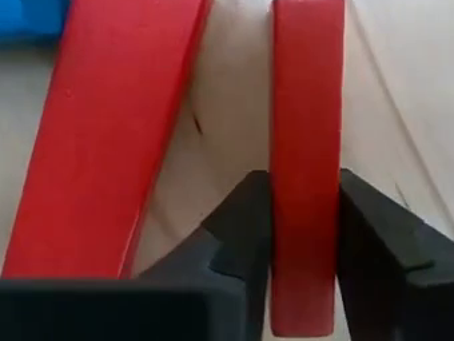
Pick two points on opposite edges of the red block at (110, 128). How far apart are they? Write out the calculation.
Actual size ≈ 2.9 cm
Edges: (44, 111), (167, 143)
Size in the image = sqrt((167 - 44)^2 + (143 - 111)^2) = 127 px
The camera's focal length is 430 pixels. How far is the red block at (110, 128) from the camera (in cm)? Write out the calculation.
Depth = focal length * actual size / size in the image = 430 * 2.9 / 127 = 9.8 cm
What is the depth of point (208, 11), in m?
0.105
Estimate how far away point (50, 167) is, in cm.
10.0
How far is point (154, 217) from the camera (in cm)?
11.8
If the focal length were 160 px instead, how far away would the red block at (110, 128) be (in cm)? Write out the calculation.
Depth = focal length * actual size / size in the image = 160 * 2.9 / 127 = 3.7 cm
